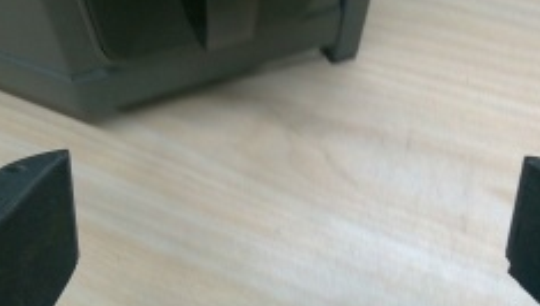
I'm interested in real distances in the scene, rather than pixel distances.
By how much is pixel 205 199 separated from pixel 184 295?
27mm

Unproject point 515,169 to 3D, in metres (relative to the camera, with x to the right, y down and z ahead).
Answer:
(0.068, 0.004, 0.142)

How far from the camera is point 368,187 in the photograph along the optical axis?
0.137 m

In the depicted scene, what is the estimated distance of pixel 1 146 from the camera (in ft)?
0.488

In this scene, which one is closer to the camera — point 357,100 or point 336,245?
point 336,245

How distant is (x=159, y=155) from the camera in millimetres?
142

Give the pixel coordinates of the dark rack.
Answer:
(106, 14)

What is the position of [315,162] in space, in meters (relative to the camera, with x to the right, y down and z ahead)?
(0.013, 0.003, 0.142)

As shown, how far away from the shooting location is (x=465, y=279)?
0.123 metres

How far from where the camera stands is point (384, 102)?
0.510 ft

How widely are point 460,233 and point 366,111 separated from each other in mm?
45

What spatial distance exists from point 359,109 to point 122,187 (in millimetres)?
73

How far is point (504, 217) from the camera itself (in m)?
0.133

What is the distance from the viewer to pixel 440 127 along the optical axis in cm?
15.0

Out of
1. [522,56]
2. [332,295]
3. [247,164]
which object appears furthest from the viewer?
[522,56]

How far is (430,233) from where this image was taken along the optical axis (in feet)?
0.425

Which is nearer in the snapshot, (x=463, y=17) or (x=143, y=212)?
(x=143, y=212)

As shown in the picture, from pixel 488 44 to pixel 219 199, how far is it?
0.106m
